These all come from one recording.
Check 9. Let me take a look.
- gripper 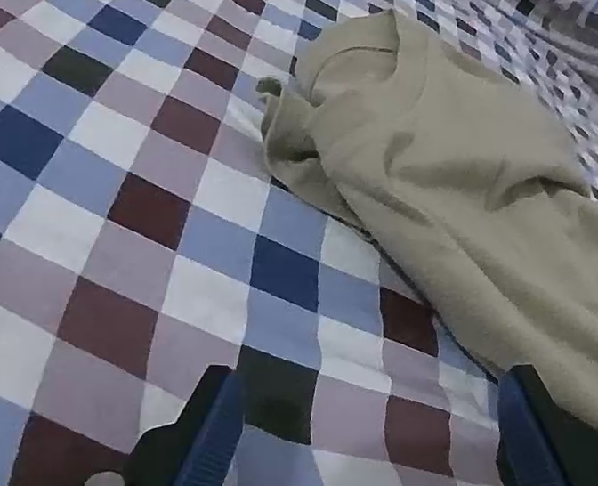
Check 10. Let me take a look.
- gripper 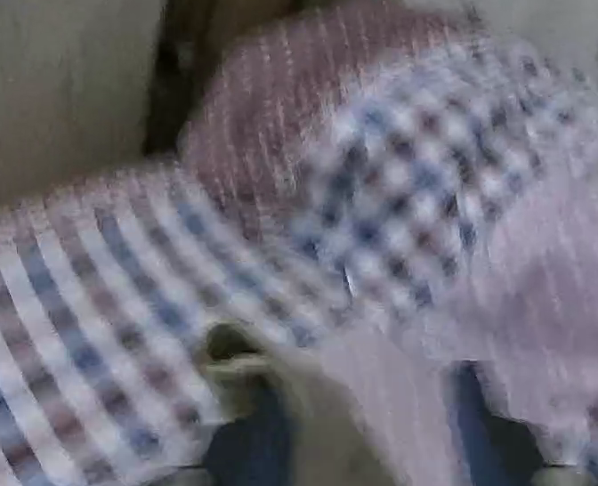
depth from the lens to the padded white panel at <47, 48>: 80.4 cm.
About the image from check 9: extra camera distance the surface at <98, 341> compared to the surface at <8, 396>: 2.7 cm.
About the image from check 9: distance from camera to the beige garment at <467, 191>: 21.1 cm.
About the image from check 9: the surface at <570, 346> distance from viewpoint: 19.9 cm.
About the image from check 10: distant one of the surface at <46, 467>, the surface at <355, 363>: The surface at <355, 363>.
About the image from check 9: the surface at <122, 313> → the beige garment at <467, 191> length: 14.0 cm.
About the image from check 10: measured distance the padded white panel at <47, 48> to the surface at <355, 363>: 70.6 cm.
